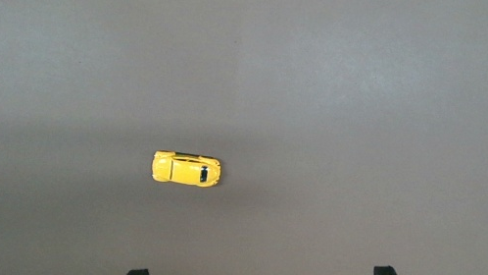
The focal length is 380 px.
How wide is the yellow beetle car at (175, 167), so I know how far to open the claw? approx. 4 centimeters
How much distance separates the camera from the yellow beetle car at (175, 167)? approx. 57 centimeters
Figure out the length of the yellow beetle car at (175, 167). approx. 10 centimeters
